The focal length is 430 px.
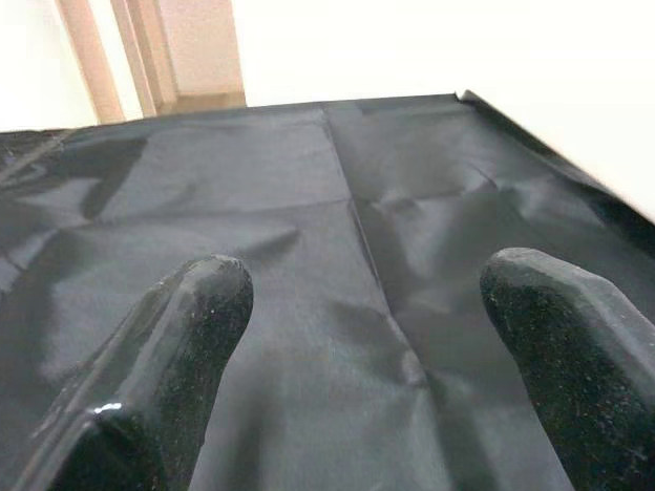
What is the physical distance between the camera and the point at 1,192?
38.8 cm

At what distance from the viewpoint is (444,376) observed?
192 millimetres

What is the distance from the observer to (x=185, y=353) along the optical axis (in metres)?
0.067

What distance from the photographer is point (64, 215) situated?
33.8cm

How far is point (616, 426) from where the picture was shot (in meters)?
0.060

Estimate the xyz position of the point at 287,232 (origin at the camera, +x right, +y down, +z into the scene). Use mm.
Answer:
(-29, -9, 304)

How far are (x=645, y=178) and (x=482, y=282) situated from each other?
230 millimetres

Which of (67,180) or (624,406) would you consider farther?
(67,180)

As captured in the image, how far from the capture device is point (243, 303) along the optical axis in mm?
94

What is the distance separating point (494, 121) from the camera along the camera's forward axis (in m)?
0.511

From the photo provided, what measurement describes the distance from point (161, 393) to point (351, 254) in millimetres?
223

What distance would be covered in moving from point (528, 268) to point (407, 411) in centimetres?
11.3

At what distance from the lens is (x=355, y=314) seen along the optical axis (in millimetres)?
230

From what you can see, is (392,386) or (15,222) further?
(15,222)

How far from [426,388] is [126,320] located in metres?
0.148

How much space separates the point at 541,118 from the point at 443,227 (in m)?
0.166

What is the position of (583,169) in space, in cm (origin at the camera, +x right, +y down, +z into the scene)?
(19.5, -5.8, 32.1)

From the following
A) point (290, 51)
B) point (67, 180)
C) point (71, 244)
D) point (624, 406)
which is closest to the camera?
point (624, 406)

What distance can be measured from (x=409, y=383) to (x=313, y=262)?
4.20 inches

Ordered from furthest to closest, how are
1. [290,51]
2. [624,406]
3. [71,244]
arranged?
[290,51], [71,244], [624,406]

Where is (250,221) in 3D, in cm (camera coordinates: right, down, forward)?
(-5.7, -1.8, 31.9)

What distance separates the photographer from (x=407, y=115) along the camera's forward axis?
21.49 inches

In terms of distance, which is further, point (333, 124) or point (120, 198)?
point (333, 124)
